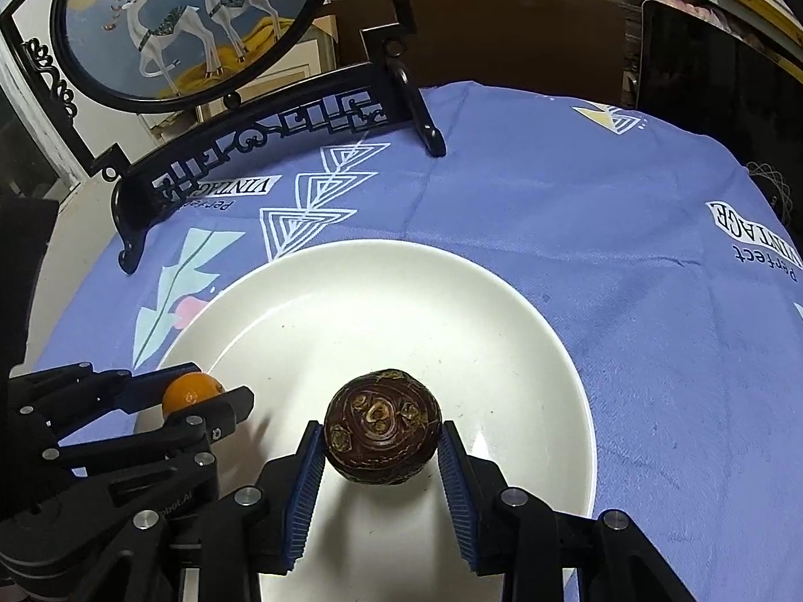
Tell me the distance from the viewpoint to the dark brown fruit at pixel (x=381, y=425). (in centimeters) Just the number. 10.8
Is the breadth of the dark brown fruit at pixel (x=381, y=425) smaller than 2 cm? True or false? False
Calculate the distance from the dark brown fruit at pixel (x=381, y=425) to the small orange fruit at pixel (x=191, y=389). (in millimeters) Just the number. 103
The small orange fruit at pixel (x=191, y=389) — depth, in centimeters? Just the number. 15.2
